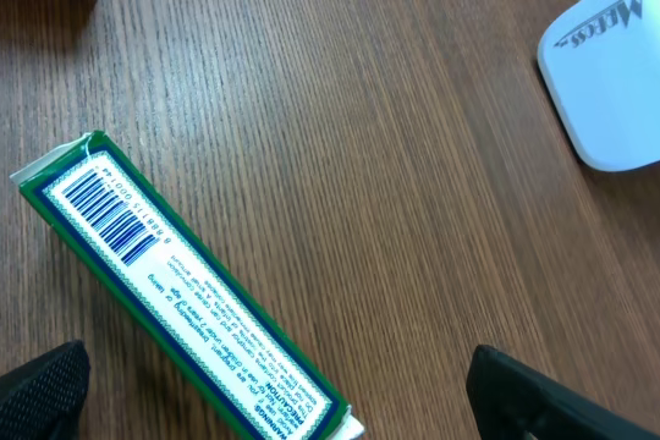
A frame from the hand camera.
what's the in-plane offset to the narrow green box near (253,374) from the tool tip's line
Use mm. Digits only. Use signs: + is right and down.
-6, 1

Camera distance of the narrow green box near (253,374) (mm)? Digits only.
93

